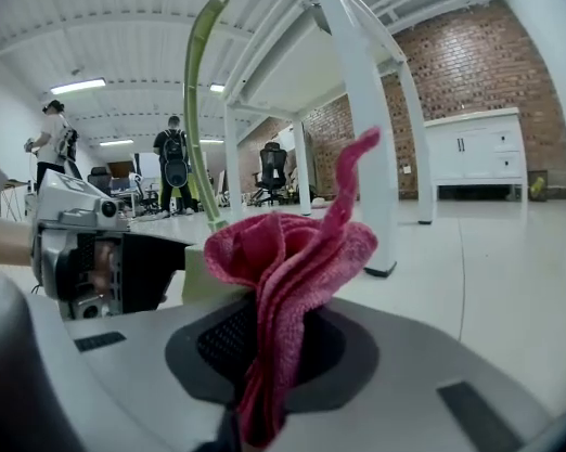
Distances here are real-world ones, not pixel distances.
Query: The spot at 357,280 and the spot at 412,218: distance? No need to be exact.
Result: I get 639 millimetres.
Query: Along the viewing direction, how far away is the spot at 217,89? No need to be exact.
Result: About 2402 millimetres.
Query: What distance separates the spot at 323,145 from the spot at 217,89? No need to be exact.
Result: Looks like 2367 millimetres.
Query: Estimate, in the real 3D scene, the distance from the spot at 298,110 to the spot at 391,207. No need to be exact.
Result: 1028 millimetres or so.
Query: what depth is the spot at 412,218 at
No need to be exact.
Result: Estimated at 658 millimetres.
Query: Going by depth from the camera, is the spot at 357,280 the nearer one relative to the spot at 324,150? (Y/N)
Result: Y
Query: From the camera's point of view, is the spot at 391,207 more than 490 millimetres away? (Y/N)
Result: N
